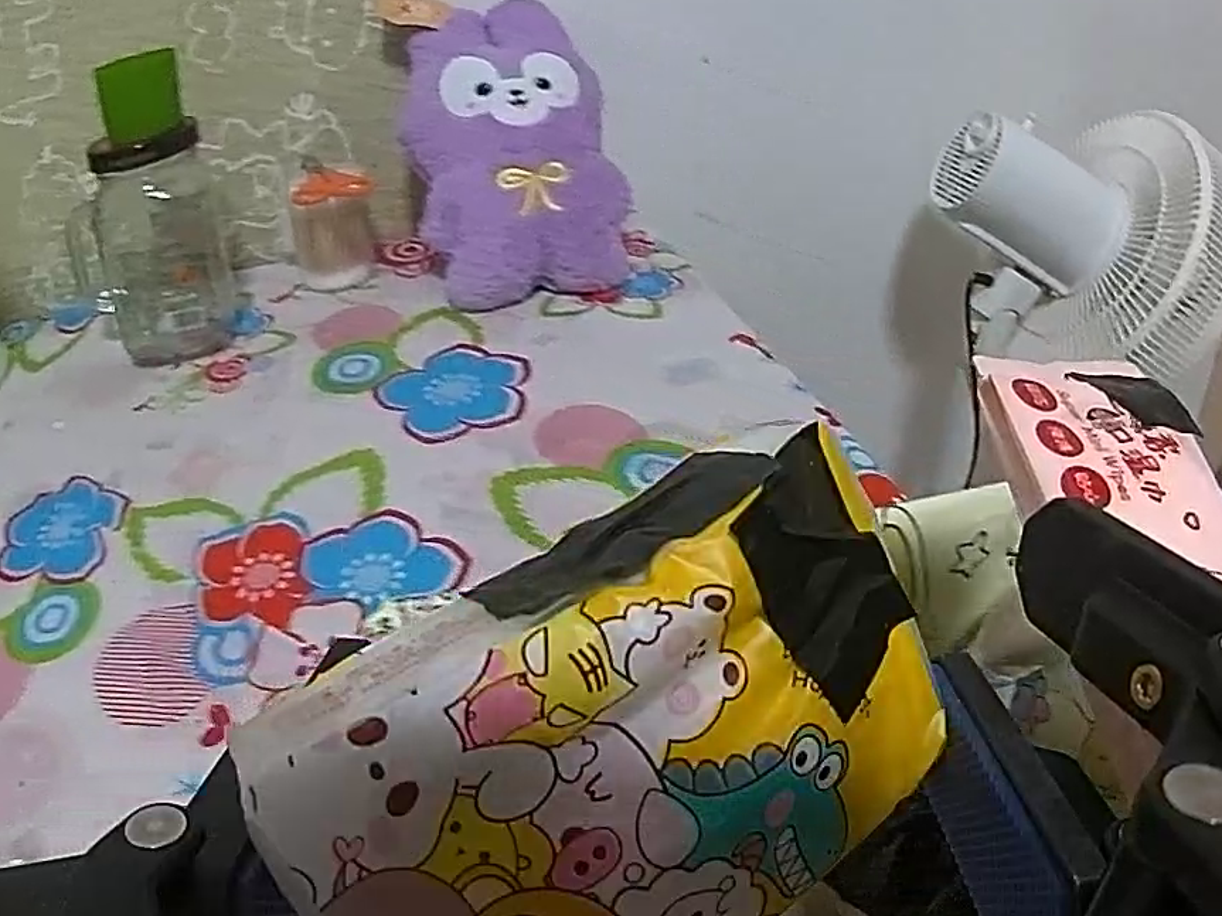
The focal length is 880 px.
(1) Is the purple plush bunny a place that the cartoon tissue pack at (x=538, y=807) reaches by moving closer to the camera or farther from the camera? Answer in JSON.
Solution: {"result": "farther"}
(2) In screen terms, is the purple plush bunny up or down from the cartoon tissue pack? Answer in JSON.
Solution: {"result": "up"}
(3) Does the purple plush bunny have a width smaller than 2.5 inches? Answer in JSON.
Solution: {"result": false}
